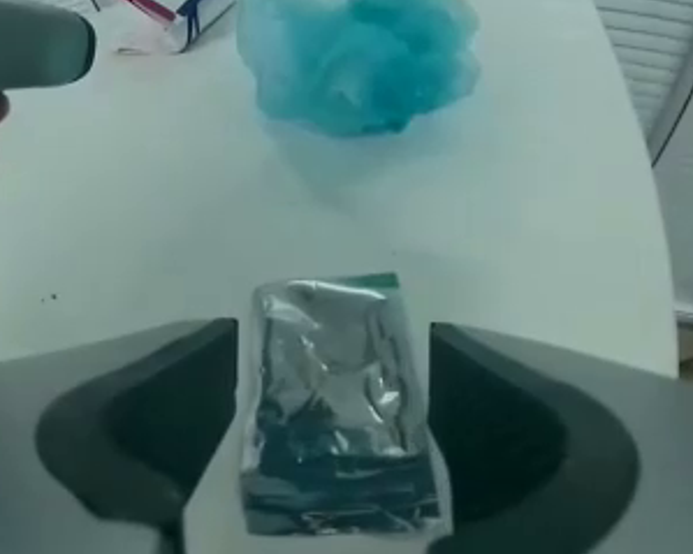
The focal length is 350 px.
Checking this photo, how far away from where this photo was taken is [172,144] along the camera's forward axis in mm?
205

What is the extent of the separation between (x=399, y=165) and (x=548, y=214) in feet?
0.239

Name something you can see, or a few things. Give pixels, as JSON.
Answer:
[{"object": "silver foil packet", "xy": [339, 404]}]

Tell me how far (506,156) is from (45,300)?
10.17 inches

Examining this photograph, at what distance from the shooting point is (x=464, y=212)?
0.149 m

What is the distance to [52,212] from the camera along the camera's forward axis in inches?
7.76

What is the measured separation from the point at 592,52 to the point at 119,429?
29.6cm

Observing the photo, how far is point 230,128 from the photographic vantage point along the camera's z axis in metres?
0.201

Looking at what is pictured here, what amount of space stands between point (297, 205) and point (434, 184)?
6.6cm

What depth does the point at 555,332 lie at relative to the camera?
0.122 meters

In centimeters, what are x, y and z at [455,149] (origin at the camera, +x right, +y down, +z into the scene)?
(5.6, -6.2, 16.4)

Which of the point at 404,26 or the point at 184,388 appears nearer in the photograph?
the point at 184,388

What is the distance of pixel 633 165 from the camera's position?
140 mm

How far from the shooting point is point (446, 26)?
0.494ft

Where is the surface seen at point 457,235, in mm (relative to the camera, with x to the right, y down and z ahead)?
(47, -16, 145)

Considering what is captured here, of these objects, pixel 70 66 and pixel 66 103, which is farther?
pixel 66 103

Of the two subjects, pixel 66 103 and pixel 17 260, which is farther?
pixel 66 103

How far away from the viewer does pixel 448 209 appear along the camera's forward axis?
151 mm
